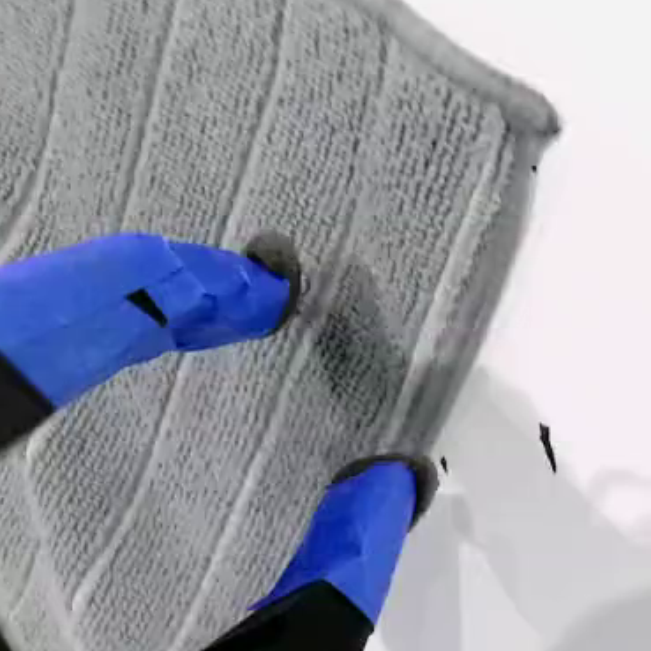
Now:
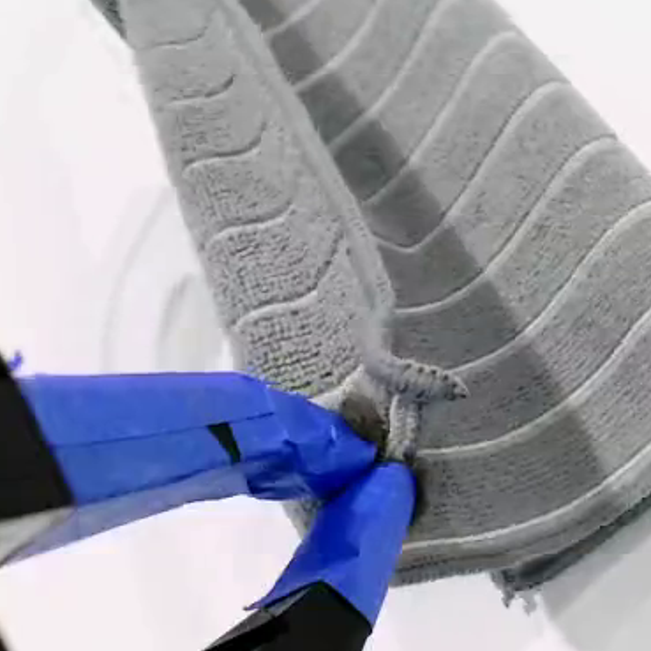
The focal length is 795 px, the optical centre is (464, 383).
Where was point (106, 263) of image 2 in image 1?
out of view
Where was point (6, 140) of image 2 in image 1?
out of view
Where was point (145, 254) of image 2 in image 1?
out of view
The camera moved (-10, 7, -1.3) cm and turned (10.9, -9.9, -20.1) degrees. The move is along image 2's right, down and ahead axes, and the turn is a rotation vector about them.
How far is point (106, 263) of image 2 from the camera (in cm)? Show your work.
Same point in image 1: out of view, so can't triangulate
Depth by eye ≈ 43.2 cm
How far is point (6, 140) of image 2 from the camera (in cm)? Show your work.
Same point in image 1: out of view, so can't triangulate
Depth by eye ≈ 54.6 cm
